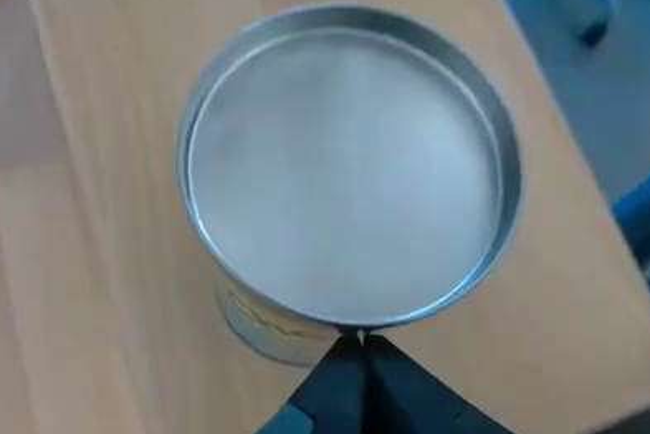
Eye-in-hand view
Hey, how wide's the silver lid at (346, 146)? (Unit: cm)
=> 7.2
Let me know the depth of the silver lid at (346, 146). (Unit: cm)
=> 11.5
